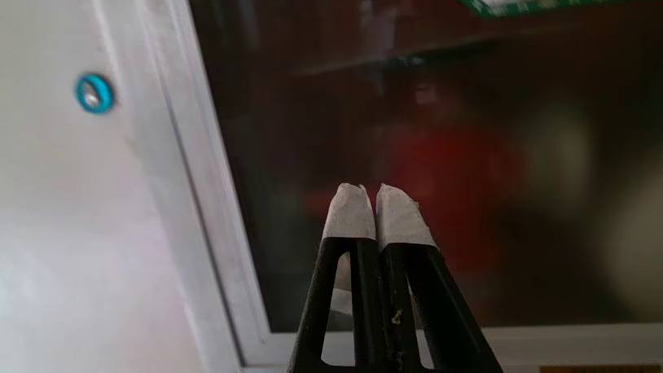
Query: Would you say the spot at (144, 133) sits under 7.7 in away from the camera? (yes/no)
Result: no
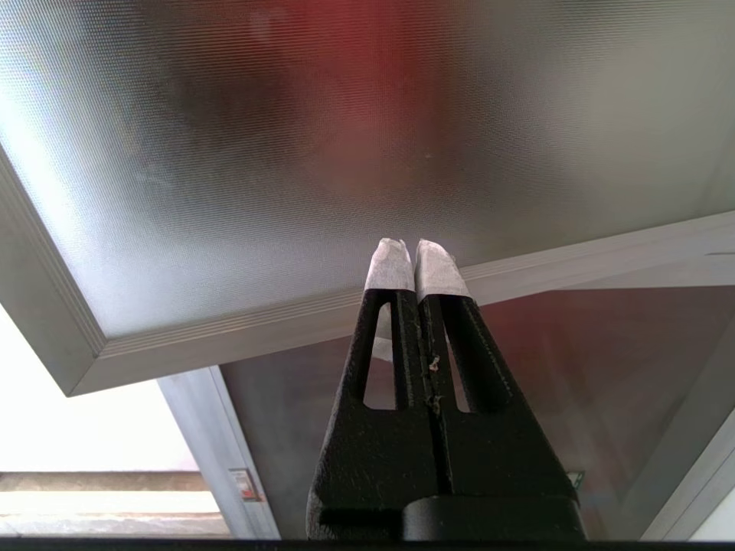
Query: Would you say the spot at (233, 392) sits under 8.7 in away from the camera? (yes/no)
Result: no
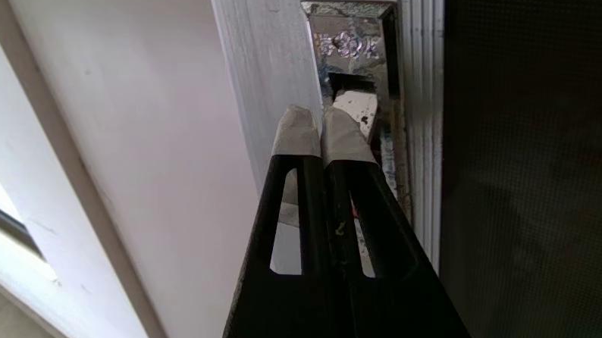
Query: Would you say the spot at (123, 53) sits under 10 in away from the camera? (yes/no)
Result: no
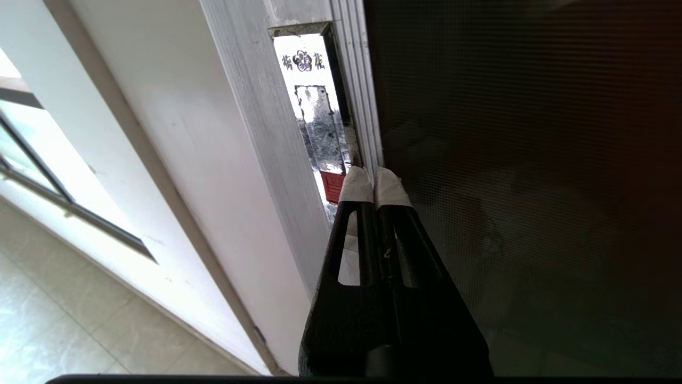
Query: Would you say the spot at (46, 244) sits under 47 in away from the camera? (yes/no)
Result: no
